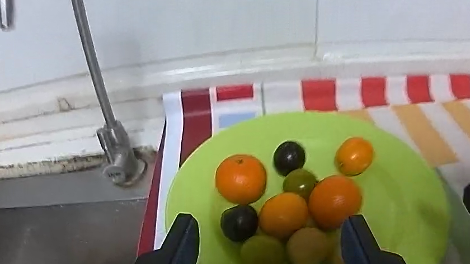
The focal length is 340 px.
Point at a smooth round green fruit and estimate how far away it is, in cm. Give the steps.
Position in the image: (262, 256)
Opposite edges: (240, 256), (284, 256)
Apparent size = 284 - 240 = 44 px
Actual size ≈ 2.9 cm
Distance = focal length · actual size / apparent size = 340 · 2.9 / 44 = 22.4 cm
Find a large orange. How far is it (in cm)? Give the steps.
Position in the image: (334, 200)
Opposite edges: (312, 217), (356, 183)
Apparent size = √((356 - 312)² + (217 - 183)²) = 56 px
Actual size ≈ 3.9 cm
Distance = focal length · actual size / apparent size = 340 · 3.9 / 56 = 23.7 cm
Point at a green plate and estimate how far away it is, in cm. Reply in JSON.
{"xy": [405, 205], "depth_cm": 25.9}
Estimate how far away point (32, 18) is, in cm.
30.4
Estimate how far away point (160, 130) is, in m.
0.371
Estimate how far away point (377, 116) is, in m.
0.378
